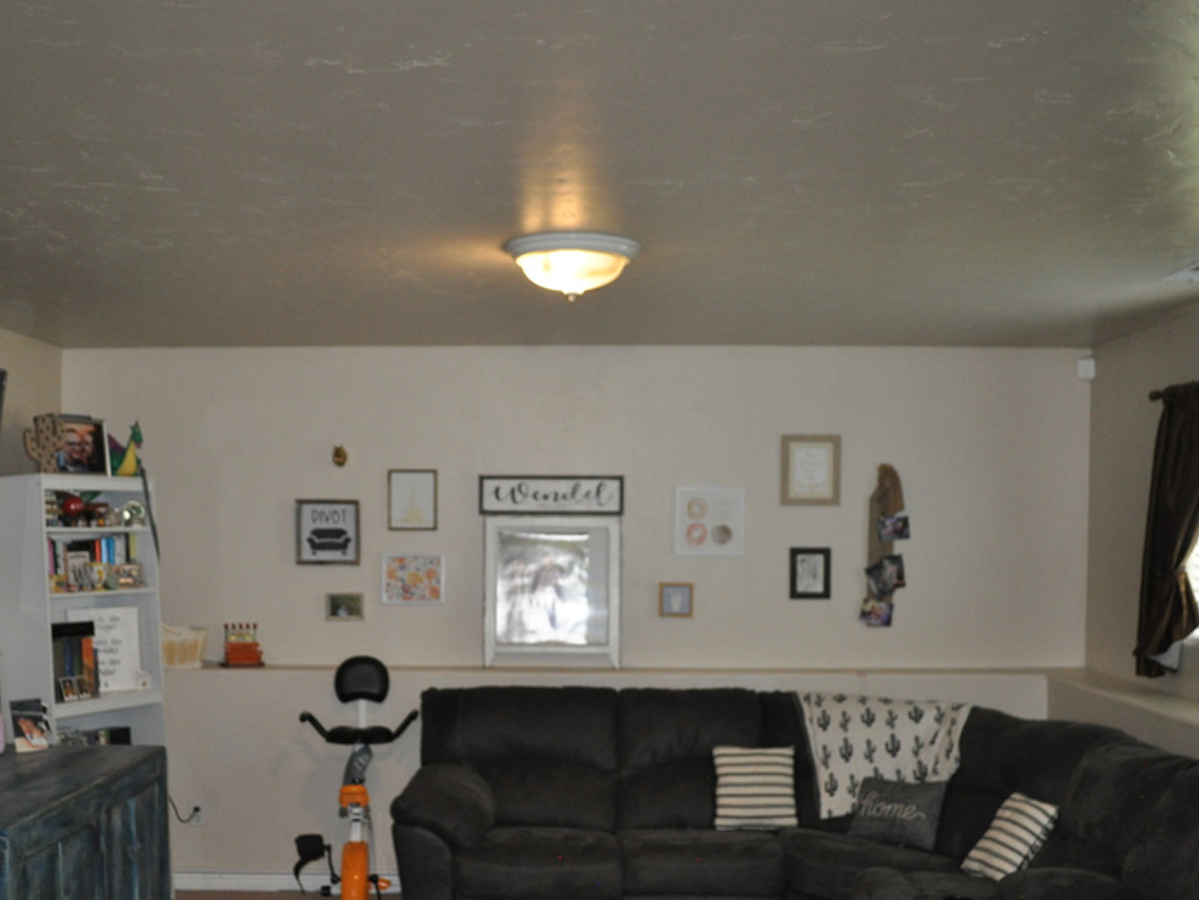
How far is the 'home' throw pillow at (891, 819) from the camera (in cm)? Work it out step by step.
Edges: (855, 802), (939, 819)
True size ≈ 34.8 cm
Size in pixels = √((939 − 855)² + (819 − 802)²) = 86 px
Focal length ≈ 1290 px
Distance from the camera = focal length × true size / size in pixels = 1290 × 34.8 / 86 = 522.0 cm
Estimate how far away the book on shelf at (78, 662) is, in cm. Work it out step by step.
Edges: (73, 623), (77, 700)
True size ≈ 31.9 cm
Size in pixels = √((77 − 73)² + (700 − 623)²) = 77 px
Distance from the camera = focal length × true size / size in pixels = 1290 × 31.9 / 77 = 534.4 cm
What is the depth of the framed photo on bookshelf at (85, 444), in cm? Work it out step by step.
Edges: (82, 415), (82, 473)
True size ≈ 24.3 cm
Size in pixels = 473 − 415 = 58 px
Distance from the camera = focal length × true size / size in pixels = 1290 × 24.3 / 58 = 540.5 cm
